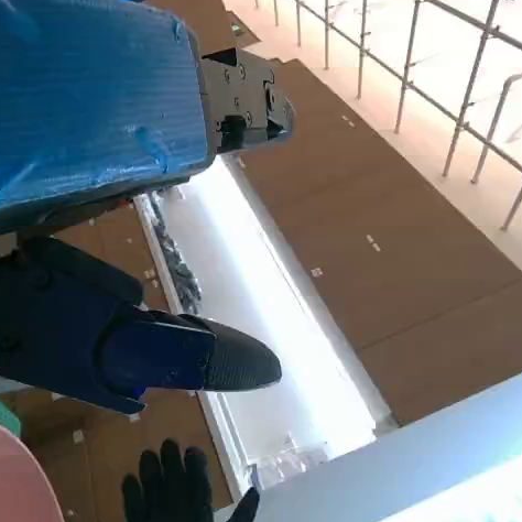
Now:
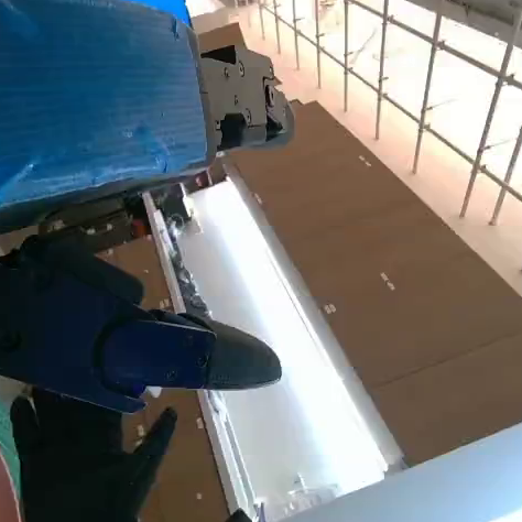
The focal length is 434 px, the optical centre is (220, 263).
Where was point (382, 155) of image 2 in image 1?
[365, 115]
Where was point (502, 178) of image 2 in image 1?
[485, 135]
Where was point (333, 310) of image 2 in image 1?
[319, 273]
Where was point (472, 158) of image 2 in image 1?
[456, 115]
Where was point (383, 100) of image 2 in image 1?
[365, 57]
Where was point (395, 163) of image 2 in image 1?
[378, 122]
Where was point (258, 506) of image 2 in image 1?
[251, 467]
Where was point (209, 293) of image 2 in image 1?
[194, 260]
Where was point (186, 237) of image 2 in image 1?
[168, 203]
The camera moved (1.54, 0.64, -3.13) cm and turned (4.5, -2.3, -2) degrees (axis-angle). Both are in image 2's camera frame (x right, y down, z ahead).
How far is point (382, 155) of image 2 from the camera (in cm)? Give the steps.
In image 1: (365, 115)
Lens distortion: small
With the camera's turn undone = (365, 115) rotated by (-4.5, 2.3, 2) degrees = (386, 156)
Shift in x = 386 − 382 = 4 px, too small to triangulate
Estimated depth ≈ 338.3 cm
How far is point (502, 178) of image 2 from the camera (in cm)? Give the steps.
In image 1: (485, 135)
Lens distortion: small
With the camera's turn undone = (485, 135) rotated by (-4.5, 2.3, 2) degrees = (508, 178)
Shift in x = 508 − 502 = 6 px, too small to triangulate
Estimated depth ≈ 273.8 cm
